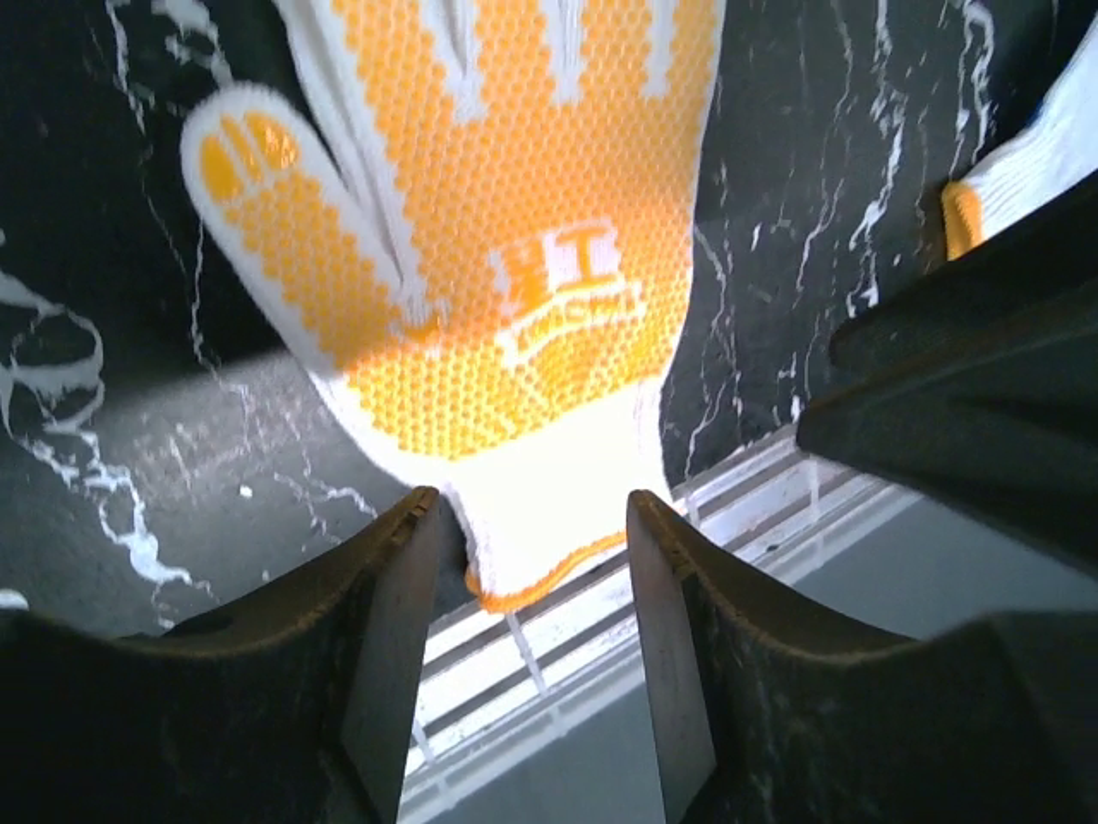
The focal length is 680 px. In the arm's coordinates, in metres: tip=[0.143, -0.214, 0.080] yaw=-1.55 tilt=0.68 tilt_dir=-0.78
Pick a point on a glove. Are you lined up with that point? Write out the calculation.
Glove: pixel (474, 287)
Spot straight below the gripper: (440, 417)
Error right in the image ≈ 0.011 m
Error up in the image ≈ 0.037 m
Image right, in the arm's axes = (cos(yaw), sin(yaw)) = (cos(-1.55), sin(-1.55)) = (0.021, -1.000)
Image up, in the arm's axes = (-sin(yaw), cos(yaw)) = (1.000, 0.021)
Move = error right * image right + error up * image up = 0.011 * (0.021, -1.000) + 0.037 * (1.000, 0.021) = (0.037, -0.010) m
Target = tip + move = (0.143, -0.214) + (0.037, -0.010) = (0.180, -0.224) m
Length of the move = sqrt(0.037^2 + (-0.010)^2) = 0.038 m
Lined up (within 0.02 m)? 0.038 >= 0.02, so no
